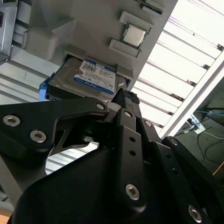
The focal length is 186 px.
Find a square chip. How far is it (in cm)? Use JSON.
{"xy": [134, 34], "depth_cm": 31.2}
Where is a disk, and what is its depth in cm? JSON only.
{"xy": [91, 77], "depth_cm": 27.6}
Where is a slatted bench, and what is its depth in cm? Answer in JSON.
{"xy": [185, 60], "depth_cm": 35.0}
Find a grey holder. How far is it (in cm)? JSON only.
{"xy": [82, 28], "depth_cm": 32.1}
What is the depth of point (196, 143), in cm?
151.7
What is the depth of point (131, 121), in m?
0.116
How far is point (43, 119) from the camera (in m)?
0.081
